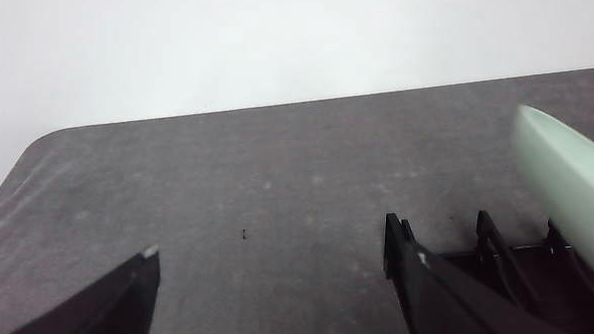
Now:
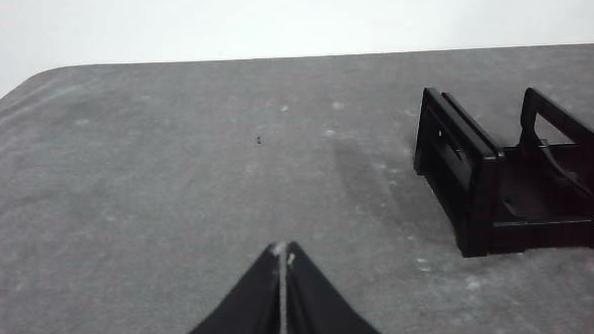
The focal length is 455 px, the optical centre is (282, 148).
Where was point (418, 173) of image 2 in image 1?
[387, 277]
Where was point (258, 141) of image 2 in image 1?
[244, 236]
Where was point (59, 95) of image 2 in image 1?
[57, 175]
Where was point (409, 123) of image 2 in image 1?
[382, 204]
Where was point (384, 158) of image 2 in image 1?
[358, 256]
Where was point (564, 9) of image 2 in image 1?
[540, 41]
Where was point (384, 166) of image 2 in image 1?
[357, 268]
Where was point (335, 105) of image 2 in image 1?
[314, 179]
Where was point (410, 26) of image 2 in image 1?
[388, 68]
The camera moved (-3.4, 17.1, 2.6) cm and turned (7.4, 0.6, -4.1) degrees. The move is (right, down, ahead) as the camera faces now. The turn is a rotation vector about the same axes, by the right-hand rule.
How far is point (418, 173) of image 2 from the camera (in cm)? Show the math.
In image 1: (387, 277)
Lens distortion: small
Without the rotation = (387, 277) rotated by (-7.4, -0.6, 4.1) degrees = (375, 350)
Shift in y = 350 - 173 = 177 px
Pixels from centre = 350 - 148 = 202 px
Depth = (focal length * move down - pixels from centre * move ahead) / shift = (455 * 17.1 - 202 * 2.6) / 177 = (7780.5 - 525.2) / 177 = 7255.3 / 177 = 41.0 cm
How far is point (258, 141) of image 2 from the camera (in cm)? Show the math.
In image 1: (244, 236)
Lens distortion: small
Without the rotation = (244, 236) rotated by (-7.4, -0.6, 4.1) degrees = (229, 296)
Shift in y = 296 - 141 = 155 px
Pixels from centre = 296 - 148 = 148 px
Depth = (focal length * move down - pixels from centre * move ahead) / shift = (455 * 17.1 - 148 * 2.6) / 155 = (7780.5 - 384.8) / 155 = 7395.7 / 155 = 47.7 cm
